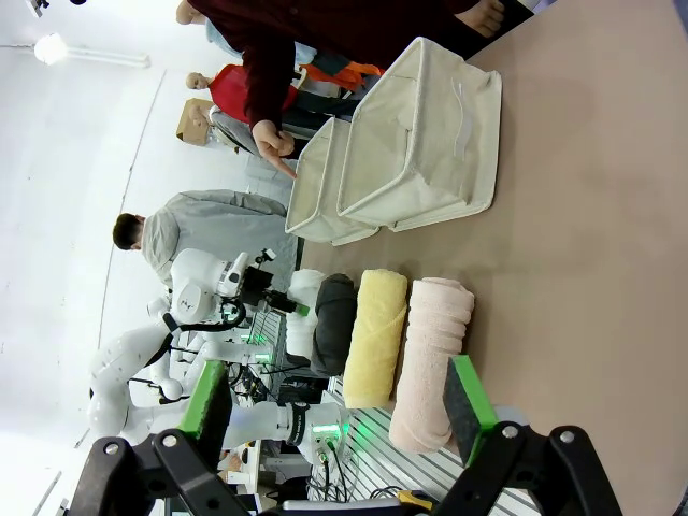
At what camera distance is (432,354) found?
1.439ft

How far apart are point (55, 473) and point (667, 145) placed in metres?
4.130

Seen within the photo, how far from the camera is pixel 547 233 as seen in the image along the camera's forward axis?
38.4cm

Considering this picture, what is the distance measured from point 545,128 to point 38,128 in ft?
18.491

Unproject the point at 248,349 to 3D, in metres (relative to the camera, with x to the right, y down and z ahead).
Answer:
(-0.558, 0.494, 2.189)

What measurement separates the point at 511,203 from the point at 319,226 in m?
0.446

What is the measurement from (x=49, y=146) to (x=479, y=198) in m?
5.391

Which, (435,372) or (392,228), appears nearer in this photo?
(435,372)

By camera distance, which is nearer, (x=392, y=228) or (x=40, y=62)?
(x=392, y=228)

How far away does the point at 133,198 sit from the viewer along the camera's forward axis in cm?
439.7

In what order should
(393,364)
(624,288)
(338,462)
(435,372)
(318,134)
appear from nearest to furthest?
(624,288) < (435,372) < (393,364) < (318,134) < (338,462)

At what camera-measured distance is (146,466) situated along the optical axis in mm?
81

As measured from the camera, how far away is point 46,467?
2.516m

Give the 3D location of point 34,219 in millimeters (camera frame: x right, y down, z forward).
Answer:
(-3895, -567, 3785)

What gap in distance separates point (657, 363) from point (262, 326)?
2.583 meters

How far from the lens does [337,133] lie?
737 millimetres

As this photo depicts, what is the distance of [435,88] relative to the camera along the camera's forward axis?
44.5 centimetres

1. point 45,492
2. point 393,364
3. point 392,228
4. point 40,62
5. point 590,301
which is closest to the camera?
point 590,301

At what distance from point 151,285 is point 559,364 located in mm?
4918

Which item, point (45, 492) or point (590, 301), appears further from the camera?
point (45, 492)

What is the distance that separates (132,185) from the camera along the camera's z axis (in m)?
4.383

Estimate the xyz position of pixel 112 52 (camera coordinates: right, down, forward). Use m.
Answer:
(-3.027, -2.771, 3.903)

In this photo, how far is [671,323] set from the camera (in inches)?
9.18
